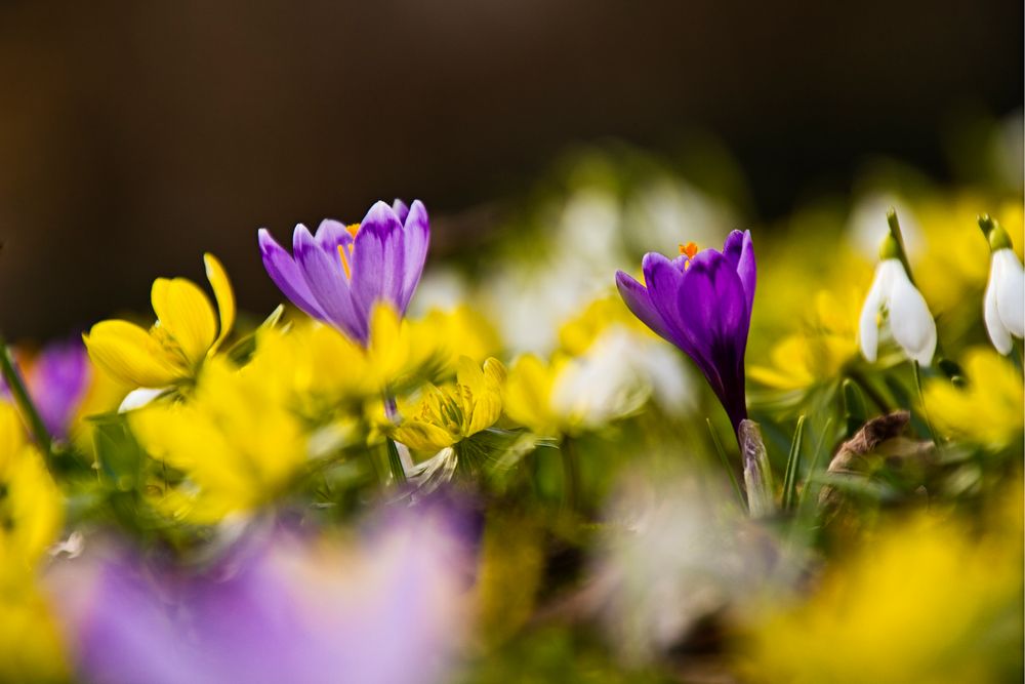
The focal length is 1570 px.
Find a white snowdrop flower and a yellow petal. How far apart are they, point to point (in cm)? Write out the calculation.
White snowdrop flower: at (897, 310), depth: about 34.6 cm
Yellow petal: at (220, 295), depth: about 34.3 cm
Gap in the image plane: about 14.9 cm
Depth gap = 34.6 - 34.3 = 0.3 cm
Straight-line distance = sqrt(gap in the image plane^2 + depth gap^2) = sqrt(14.9^2 + 0.3^2) = 14.9 cm
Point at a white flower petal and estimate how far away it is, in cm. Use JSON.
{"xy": [873, 310], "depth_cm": 35.5}
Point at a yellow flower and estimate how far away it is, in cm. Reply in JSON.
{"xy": [223, 442], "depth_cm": 28.6}
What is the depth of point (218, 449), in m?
0.284
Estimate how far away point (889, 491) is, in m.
0.300
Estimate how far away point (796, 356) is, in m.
0.368
